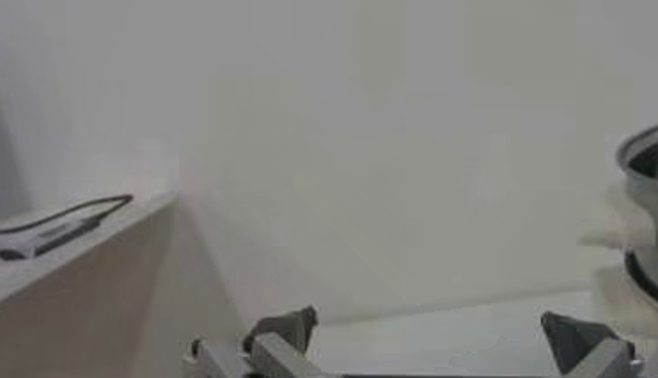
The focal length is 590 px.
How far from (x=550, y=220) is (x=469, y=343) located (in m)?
0.173

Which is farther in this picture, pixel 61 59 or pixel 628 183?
pixel 61 59

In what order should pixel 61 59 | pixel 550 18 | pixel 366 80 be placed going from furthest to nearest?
pixel 61 59
pixel 366 80
pixel 550 18

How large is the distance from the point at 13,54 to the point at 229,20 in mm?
273

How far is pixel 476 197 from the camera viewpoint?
666 mm

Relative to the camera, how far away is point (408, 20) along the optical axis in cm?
63.7

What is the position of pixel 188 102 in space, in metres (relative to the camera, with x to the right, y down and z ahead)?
(-0.162, -0.102, 0.713)

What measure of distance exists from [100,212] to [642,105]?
1.949 ft

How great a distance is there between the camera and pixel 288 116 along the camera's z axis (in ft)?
2.269

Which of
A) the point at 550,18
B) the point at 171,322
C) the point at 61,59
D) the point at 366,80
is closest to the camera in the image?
the point at 550,18

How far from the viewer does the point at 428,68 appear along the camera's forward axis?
2.114ft

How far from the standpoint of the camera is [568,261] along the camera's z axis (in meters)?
0.657

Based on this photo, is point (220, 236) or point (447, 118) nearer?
point (447, 118)

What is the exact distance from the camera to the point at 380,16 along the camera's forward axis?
2.109 feet

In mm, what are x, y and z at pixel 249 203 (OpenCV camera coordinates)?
(-94, 17, 728)

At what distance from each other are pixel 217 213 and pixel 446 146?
292 millimetres

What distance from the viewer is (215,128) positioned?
714mm

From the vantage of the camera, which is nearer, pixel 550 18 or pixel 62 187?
pixel 550 18

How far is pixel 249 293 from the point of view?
2.490 feet

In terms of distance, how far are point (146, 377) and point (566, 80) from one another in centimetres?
65.7

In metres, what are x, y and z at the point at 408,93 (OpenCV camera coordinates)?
(0.091, -0.108, 0.655)

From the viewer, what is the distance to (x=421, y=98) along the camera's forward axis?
654mm

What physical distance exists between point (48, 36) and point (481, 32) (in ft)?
1.663
